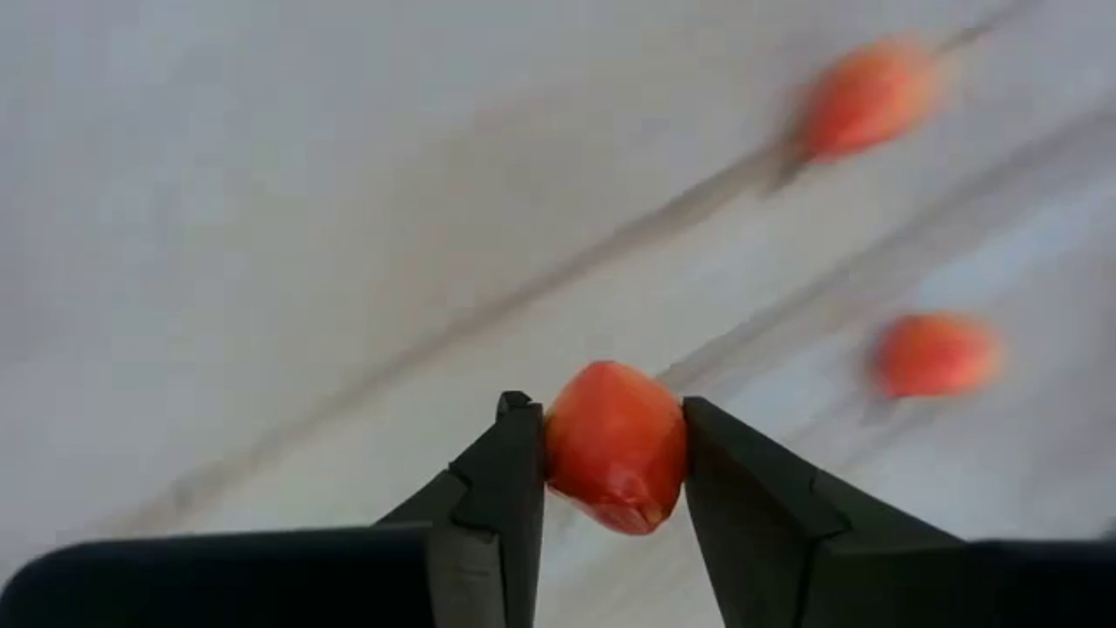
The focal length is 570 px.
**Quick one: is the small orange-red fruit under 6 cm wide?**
Yes.

